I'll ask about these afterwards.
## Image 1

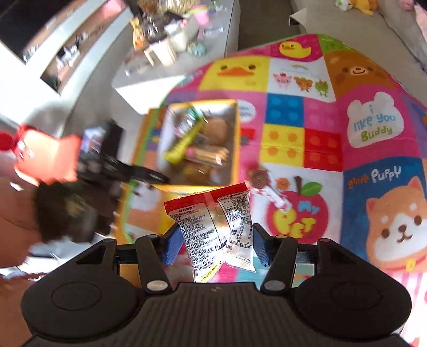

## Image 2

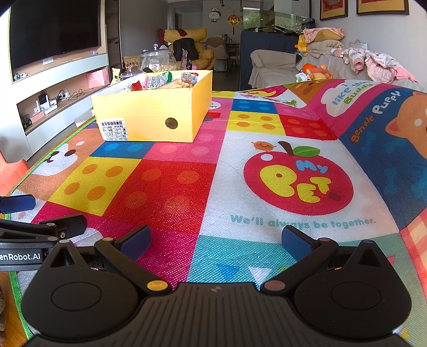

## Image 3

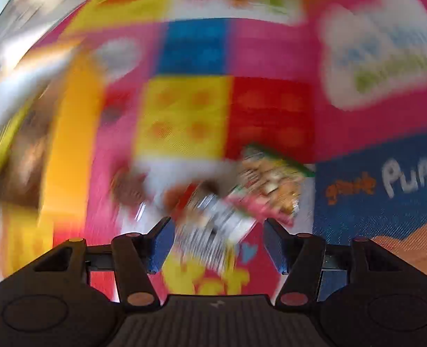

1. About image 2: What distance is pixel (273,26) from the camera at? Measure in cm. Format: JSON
{"value_cm": 202}
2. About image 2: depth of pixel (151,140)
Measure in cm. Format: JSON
{"value_cm": 27}
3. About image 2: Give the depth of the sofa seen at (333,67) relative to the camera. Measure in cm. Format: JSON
{"value_cm": 126}
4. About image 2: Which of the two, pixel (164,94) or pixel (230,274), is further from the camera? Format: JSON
{"value": "pixel (164,94)"}
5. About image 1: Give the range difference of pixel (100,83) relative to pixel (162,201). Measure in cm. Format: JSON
{"value_cm": 111}
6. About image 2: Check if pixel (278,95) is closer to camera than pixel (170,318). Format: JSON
{"value": false}
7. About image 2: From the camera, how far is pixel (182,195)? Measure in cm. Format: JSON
{"value_cm": 19}
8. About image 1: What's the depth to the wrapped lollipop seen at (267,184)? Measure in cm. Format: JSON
{"value_cm": 40}
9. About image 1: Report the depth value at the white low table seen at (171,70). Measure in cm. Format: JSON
{"value_cm": 75}
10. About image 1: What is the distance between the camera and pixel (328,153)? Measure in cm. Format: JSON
{"value_cm": 39}
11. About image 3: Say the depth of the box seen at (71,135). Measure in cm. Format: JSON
{"value_cm": 24}
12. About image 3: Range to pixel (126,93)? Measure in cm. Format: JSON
{"value_cm": 29}
